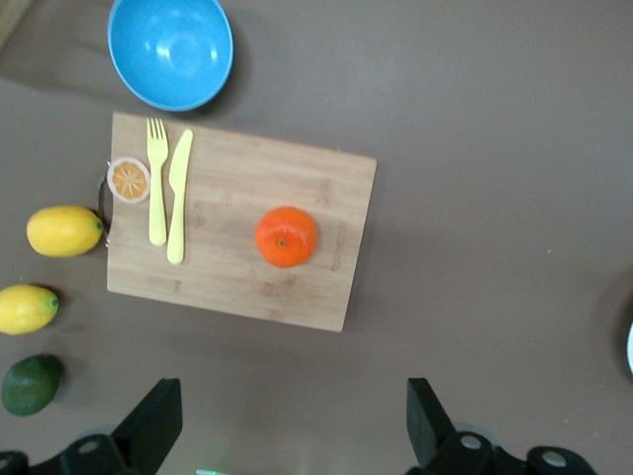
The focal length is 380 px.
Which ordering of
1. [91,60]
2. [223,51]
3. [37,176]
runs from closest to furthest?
1. [223,51]
2. [91,60]
3. [37,176]

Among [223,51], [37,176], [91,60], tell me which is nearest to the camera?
[223,51]

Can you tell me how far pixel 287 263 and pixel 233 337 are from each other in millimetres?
168

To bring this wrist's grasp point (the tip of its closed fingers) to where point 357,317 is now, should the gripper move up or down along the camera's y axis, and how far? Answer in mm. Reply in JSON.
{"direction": "down", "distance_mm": 43}

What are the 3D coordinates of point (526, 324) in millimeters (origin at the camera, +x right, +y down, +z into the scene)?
(289, 115, 532)

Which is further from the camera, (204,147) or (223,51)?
(204,147)

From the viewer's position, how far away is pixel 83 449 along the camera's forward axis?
102 mm

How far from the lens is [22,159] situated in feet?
1.63

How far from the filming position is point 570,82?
17.92 inches

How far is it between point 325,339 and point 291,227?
0.19 meters

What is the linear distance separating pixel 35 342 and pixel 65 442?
17.6 centimetres

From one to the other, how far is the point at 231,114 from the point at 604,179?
0.48m

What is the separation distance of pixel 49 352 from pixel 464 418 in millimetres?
626

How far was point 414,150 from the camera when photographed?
480mm

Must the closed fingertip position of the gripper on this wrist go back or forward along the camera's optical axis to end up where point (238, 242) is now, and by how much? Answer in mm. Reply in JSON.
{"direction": "forward", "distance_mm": 339}

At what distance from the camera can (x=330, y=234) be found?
0.50 meters

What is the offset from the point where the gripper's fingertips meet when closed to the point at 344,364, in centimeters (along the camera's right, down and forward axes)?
(4.7, 11.5, 39.0)

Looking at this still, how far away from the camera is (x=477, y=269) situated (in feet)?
1.69

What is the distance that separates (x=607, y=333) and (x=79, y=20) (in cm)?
79.8

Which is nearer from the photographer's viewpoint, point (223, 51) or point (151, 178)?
point (223, 51)

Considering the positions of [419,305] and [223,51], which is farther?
[419,305]

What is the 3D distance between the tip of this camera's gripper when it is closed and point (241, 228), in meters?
0.36

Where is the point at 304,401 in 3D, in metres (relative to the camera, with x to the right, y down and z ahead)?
(-0.023, 0.238, 0.571)

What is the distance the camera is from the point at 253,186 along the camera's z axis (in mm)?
485

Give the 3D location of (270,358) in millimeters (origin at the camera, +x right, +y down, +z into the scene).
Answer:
(-71, 169, 556)

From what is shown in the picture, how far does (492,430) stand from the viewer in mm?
575

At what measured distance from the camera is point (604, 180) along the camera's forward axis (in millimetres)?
482
